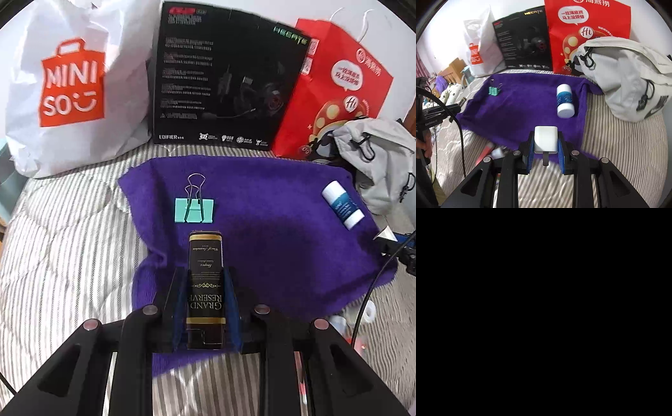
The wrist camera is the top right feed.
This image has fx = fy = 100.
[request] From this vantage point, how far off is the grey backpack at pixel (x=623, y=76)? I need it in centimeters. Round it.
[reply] The depth is 13 cm.
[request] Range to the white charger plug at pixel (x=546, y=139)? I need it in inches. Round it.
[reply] About 4 in.
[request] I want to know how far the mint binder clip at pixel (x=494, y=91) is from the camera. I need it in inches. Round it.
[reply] Maybe 11 in.
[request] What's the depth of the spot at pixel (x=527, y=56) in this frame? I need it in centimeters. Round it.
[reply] Looks like 32 cm.
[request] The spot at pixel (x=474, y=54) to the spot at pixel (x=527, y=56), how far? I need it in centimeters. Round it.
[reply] The distance is about 23 cm.
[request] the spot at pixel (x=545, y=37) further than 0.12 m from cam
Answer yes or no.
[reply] yes
